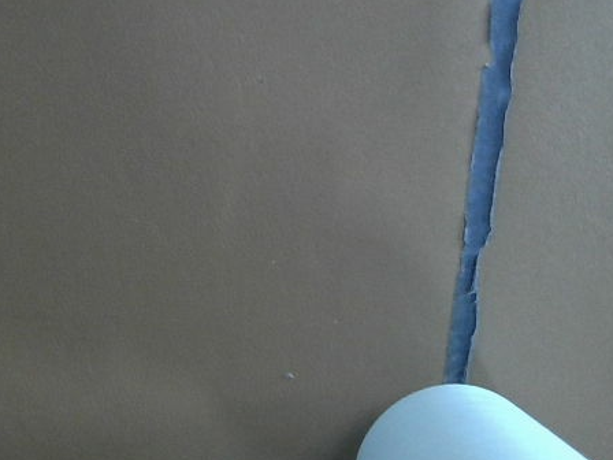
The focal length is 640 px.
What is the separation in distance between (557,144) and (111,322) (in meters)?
0.143

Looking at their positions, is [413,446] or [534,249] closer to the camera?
[413,446]

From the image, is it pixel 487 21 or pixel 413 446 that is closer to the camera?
pixel 413 446

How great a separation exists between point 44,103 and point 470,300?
136 millimetres

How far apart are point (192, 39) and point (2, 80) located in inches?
2.06

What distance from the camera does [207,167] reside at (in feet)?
0.601

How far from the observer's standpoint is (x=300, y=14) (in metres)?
0.179

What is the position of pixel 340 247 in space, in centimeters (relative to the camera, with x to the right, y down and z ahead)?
(1.0, 0.5, 19.0)

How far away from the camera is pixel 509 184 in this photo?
19.2cm

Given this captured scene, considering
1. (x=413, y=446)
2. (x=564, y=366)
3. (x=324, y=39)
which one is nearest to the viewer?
(x=413, y=446)

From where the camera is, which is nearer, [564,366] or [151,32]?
[151,32]

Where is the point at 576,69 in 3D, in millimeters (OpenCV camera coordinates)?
(80, -48, 188)

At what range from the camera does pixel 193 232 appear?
0.609 feet

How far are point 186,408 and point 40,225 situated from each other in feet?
0.225

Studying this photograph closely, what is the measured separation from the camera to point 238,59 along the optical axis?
0.180 meters

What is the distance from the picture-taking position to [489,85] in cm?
18.7

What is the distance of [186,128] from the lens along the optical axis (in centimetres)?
18.1

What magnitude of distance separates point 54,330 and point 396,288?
0.333 feet

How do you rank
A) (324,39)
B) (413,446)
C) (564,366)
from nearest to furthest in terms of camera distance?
(413,446), (324,39), (564,366)

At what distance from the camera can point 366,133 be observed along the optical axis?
0.609ft

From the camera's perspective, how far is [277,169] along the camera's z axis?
18.5 cm

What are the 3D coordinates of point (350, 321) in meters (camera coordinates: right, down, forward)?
(0.014, 0.028, 0.194)

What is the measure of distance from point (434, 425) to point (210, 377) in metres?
0.068
